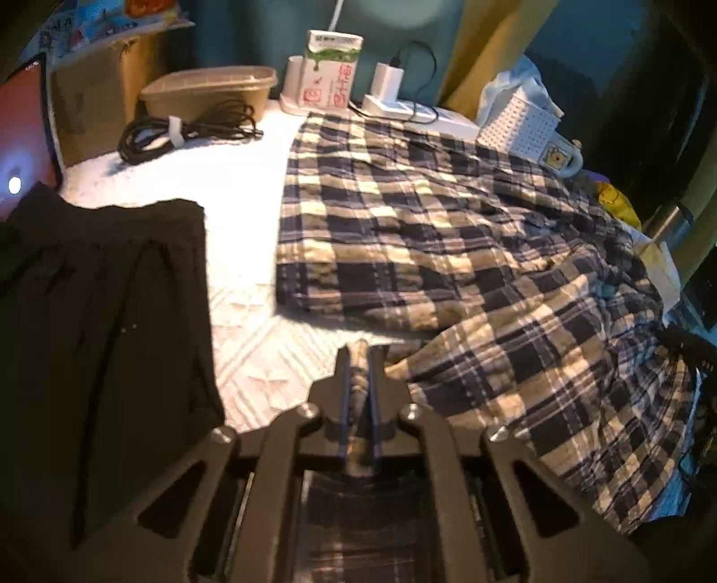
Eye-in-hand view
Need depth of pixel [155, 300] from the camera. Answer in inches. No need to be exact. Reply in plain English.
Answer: About 4 inches.
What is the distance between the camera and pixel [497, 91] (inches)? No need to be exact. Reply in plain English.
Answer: Roughly 12 inches.
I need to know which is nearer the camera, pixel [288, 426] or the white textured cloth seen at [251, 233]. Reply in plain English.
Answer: That's pixel [288, 426].
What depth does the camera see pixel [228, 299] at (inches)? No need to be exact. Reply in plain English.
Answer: 5 inches from the camera.
